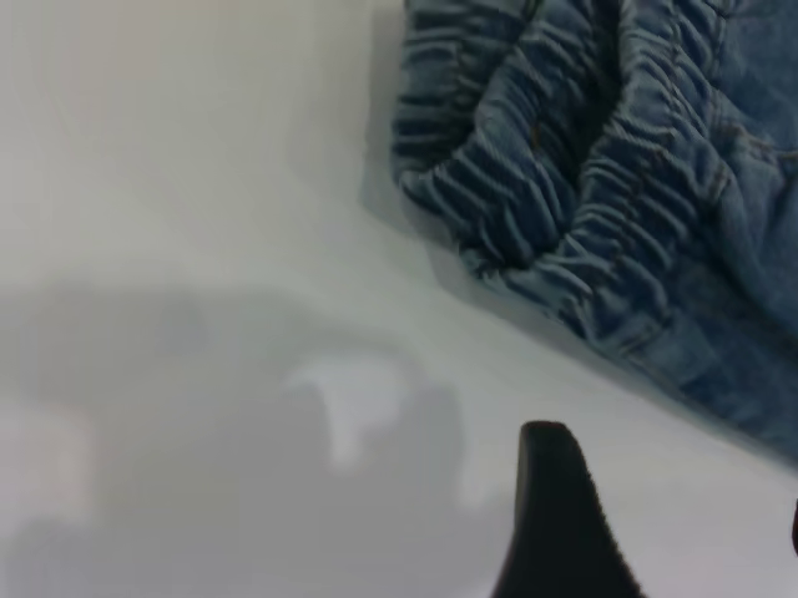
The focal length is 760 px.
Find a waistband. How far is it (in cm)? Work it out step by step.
Location: (552, 123)
Edge pixels: (394, 176), (727, 176)
Span in the image = 727 - 394 = 333 px
Real span ≈ 9.7 cm
Depth = focal length · real span / span in the image = 760 · 9.7 / 333 = 22.1 cm
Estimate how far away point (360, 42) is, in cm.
24.2
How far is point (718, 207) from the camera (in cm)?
22.5
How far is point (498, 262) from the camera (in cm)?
22.0
